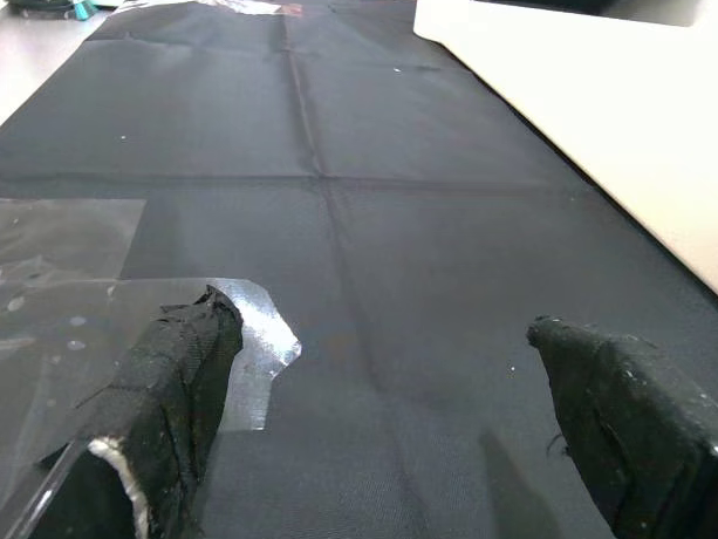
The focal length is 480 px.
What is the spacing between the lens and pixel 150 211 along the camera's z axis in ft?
0.672

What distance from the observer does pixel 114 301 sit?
0.160 meters

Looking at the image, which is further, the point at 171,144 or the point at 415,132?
the point at 415,132

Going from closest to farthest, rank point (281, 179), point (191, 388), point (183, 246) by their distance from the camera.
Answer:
point (191, 388) → point (183, 246) → point (281, 179)

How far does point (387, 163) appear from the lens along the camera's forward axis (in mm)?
272

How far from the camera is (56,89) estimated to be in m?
0.284

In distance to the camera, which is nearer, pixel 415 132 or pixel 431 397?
pixel 431 397

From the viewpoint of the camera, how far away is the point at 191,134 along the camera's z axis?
26.7cm

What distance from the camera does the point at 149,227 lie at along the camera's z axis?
0.643 feet

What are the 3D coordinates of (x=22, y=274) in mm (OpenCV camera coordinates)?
(-117, 2, 165)

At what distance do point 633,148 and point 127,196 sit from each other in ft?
0.843

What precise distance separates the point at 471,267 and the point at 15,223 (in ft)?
0.614

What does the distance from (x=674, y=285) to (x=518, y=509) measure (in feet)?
0.484

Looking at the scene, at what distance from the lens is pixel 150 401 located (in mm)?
63

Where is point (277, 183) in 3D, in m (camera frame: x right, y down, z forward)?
(-0.041, -0.043, 0.238)

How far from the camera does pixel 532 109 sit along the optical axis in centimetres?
34.6

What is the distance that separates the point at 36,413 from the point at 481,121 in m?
0.314
